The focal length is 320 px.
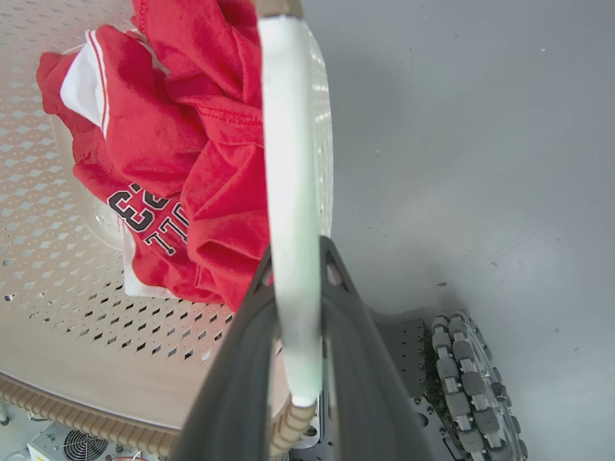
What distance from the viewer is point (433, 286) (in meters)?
0.500

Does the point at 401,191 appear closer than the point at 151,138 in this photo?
No

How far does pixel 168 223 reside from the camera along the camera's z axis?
0.715 feet

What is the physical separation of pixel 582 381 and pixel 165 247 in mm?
628

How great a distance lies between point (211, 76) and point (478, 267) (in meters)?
0.443

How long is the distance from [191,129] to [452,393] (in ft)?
1.236

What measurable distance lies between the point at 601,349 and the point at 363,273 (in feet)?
1.181

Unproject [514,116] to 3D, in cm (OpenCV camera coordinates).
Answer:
(25.2, -14.0, 38.9)

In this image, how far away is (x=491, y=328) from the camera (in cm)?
49.7

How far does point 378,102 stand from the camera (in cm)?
42.5

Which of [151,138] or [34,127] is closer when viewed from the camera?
[151,138]

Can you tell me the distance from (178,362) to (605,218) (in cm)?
51.3

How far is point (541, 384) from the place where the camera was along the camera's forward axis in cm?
50.6

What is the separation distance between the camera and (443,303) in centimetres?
50.4

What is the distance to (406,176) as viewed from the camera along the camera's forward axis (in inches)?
17.74

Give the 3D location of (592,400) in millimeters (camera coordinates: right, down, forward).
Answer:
(447, 267, 492)

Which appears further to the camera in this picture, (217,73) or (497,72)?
(497,72)

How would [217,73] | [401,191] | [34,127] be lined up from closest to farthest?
[217,73], [34,127], [401,191]

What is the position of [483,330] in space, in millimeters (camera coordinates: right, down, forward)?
(275, 156, 502)

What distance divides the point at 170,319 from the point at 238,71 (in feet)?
0.565

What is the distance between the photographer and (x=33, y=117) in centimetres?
26.6

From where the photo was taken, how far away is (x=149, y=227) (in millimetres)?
218

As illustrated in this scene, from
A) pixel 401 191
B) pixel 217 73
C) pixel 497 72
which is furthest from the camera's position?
pixel 401 191
